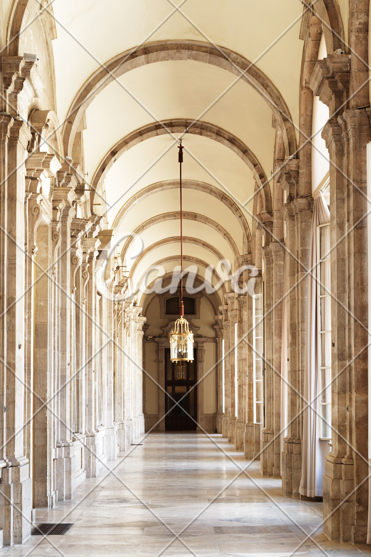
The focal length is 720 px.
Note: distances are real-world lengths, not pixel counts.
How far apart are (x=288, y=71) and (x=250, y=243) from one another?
7870 millimetres

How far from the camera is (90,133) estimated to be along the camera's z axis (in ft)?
44.3

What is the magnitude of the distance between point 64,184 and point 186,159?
7.09 meters

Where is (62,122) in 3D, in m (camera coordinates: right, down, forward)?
(-1.90, -2.40, 11.00)

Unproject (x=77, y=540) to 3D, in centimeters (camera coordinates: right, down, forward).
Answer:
(-111, 270, 743)

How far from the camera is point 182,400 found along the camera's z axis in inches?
1308

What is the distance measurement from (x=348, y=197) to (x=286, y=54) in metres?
3.96

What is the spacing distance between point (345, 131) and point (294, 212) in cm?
336

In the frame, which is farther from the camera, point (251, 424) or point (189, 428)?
point (189, 428)

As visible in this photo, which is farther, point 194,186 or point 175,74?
point 194,186

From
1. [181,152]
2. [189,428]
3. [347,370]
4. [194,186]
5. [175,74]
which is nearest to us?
[347,370]

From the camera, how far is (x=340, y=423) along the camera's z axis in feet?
23.8

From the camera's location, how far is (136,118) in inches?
554

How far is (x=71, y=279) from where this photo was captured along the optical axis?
11.6 metres

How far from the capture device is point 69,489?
10301 mm

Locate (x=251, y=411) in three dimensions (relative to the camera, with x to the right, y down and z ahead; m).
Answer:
(1.53, 3.09, 16.75)

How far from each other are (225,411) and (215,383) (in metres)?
5.85

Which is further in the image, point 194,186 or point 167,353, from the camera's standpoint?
point 167,353

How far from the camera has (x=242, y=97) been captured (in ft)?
42.8

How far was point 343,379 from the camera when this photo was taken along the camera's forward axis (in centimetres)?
723

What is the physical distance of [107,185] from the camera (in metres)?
16.5

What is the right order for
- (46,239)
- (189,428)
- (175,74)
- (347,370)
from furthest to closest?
1. (189,428)
2. (175,74)
3. (46,239)
4. (347,370)

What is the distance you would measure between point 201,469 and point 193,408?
18.3 m
